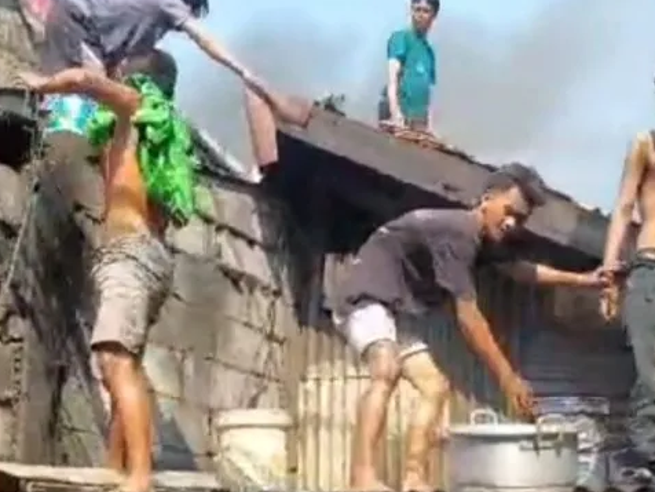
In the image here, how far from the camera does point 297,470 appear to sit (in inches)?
392

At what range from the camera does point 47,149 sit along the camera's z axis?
328 inches

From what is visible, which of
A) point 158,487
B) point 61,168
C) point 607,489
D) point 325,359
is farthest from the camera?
point 325,359

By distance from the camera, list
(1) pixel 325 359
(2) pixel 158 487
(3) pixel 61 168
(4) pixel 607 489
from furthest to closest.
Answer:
(1) pixel 325 359
(3) pixel 61 168
(2) pixel 158 487
(4) pixel 607 489

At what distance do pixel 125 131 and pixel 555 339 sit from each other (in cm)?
339

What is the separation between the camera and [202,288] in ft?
31.2

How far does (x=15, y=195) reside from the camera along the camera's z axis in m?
8.10

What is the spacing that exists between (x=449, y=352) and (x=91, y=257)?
229cm

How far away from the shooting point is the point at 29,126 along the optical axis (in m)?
8.08

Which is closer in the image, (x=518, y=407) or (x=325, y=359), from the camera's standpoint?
(x=518, y=407)

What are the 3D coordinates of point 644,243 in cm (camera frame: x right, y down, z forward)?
(130, -1, 711)

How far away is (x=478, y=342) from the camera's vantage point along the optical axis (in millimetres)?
7091

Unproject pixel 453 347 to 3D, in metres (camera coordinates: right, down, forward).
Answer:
(0.71, 0.57, 9.79)

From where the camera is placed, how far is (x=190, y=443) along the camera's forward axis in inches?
368

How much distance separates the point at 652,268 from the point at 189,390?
3200 millimetres

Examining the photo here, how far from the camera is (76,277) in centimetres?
852

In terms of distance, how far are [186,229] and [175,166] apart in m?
2.02

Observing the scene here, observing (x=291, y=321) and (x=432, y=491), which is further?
(x=291, y=321)

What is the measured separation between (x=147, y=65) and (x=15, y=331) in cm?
136

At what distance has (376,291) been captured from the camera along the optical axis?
7.29m

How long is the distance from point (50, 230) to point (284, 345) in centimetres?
229

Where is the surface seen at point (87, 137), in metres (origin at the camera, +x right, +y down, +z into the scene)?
(-1.14, -0.52, 8.28)
